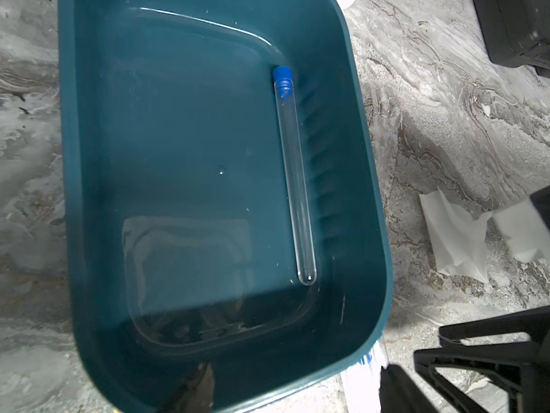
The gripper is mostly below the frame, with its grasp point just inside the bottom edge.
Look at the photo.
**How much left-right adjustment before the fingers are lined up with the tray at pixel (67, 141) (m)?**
Left: 0.091 metres

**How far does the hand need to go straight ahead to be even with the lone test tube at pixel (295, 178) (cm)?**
17.0 centimetres

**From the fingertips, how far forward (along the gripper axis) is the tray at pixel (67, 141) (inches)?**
2.3 inches

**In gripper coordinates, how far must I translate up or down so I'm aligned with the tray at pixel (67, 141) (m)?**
Up: 0.056 metres

